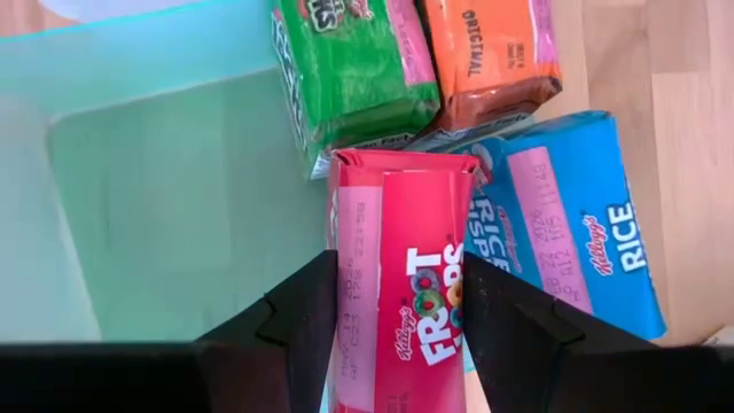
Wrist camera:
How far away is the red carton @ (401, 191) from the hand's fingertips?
About 1.1 inches from the red carton @ (401, 191).

